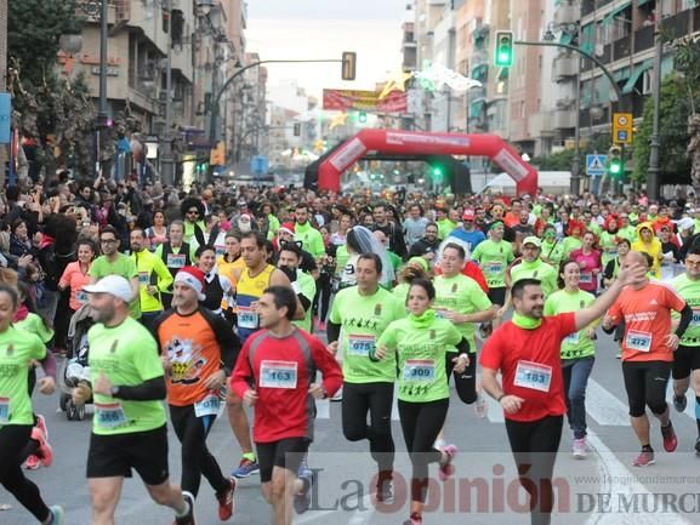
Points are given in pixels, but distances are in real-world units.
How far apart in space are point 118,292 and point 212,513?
2269 mm

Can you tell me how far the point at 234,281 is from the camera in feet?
41.4

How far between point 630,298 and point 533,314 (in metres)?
3.29

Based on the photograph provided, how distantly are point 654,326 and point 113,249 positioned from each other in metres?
5.67

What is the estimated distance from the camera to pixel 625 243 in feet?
61.1

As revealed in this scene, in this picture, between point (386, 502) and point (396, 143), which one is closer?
point (386, 502)

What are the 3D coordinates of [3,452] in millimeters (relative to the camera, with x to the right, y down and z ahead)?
(-1885, 1035, 8019)

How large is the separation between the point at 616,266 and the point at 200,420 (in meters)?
11.6

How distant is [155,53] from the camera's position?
6067 centimetres

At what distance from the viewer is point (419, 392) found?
945 cm

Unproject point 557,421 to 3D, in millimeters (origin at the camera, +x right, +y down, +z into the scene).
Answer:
(1196, 916, 8544)

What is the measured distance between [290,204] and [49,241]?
12897 millimetres

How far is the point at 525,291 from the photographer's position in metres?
8.45

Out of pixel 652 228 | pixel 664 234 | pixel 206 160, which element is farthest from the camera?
pixel 206 160

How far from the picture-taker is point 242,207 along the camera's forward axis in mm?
27605

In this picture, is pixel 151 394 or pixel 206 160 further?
pixel 206 160

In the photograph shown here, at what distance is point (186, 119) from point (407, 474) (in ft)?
226

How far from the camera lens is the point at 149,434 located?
25.6 feet

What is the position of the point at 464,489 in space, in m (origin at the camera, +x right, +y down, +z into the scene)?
(0.80, 1.59, 10.35)

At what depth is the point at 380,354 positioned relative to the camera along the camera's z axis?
31.1 feet

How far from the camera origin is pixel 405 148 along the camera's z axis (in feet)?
157

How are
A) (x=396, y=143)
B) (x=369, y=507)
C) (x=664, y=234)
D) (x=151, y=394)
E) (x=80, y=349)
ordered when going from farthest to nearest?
(x=396, y=143)
(x=664, y=234)
(x=80, y=349)
(x=369, y=507)
(x=151, y=394)

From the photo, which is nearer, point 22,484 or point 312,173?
point 22,484
